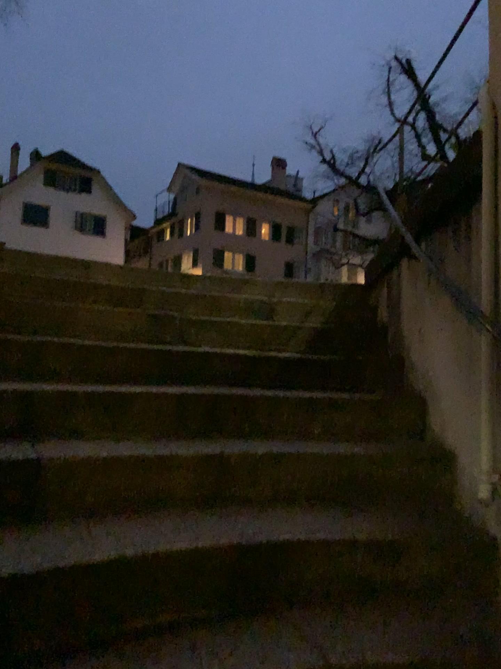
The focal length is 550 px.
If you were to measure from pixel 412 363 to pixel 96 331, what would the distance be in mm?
1410

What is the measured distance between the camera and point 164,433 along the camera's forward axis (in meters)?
1.97

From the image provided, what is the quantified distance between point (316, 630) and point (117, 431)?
3.02ft

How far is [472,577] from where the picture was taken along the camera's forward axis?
1.54 m

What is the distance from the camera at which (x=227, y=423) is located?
212cm

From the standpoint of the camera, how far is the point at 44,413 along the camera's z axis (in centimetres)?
187

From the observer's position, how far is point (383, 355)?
271 centimetres

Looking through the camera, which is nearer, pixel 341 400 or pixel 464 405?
pixel 464 405

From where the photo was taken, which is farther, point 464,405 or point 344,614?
point 464,405

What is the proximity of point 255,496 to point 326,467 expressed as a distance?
0.85 feet

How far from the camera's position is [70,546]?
140 cm

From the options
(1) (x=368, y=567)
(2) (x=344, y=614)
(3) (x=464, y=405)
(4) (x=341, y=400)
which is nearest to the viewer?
(2) (x=344, y=614)

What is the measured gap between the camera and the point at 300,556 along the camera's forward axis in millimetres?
1502

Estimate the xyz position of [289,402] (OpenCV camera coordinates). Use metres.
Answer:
(0.17, 0.31, 2.30)

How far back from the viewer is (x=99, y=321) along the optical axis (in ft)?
8.57

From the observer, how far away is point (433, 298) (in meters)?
2.07

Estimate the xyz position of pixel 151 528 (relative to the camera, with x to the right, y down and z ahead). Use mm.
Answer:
(-278, 567, 1569)

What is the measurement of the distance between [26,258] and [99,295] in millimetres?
501

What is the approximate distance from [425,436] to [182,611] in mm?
1134

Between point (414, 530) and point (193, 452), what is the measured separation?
729 millimetres

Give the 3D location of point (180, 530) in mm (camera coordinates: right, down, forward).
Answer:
(-196, 574, 1568)

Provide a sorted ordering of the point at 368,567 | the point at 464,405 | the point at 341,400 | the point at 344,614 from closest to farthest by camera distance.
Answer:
1. the point at 344,614
2. the point at 368,567
3. the point at 464,405
4. the point at 341,400
